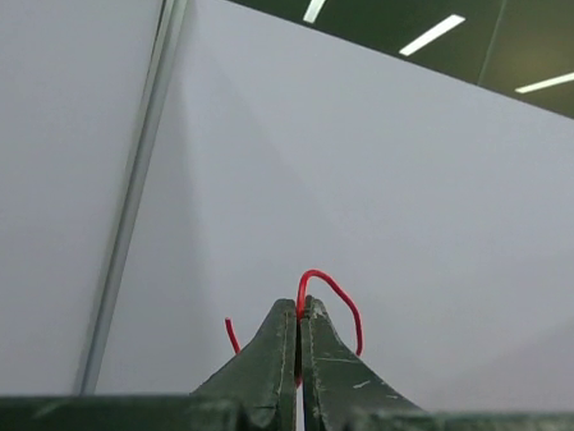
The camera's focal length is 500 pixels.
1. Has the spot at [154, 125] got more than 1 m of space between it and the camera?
no
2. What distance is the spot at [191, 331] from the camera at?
Close to 0.885 m.
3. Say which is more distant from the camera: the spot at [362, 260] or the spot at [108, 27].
It would be the spot at [362, 260].
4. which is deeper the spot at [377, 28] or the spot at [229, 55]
The more distant is the spot at [377, 28].
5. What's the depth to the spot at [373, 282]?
The depth is 0.901 m.
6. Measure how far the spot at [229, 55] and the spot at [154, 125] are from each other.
Straight line: 0.170 m.
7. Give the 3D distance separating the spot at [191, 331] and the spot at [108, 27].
About 0.506 m.
